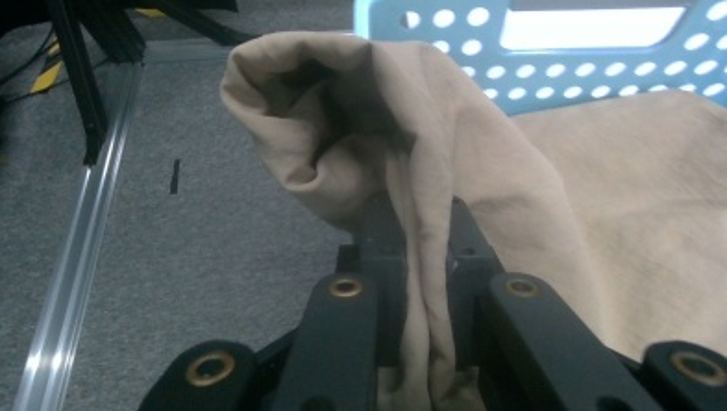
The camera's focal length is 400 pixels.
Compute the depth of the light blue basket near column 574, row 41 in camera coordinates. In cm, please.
Around 18.4cm.

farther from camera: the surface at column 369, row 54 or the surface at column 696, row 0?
The surface at column 696, row 0.

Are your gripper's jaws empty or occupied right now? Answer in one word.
Occupied

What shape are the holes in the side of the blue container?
Round or oval

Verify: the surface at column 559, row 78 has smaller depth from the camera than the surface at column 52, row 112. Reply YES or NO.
YES.

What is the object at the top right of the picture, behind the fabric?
It is a light blue plastic basket with holes in its side.

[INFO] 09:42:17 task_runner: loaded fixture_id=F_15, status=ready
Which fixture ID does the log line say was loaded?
The log line says fixture ID F_15 was loaded.

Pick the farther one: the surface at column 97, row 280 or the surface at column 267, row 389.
The surface at column 97, row 280.

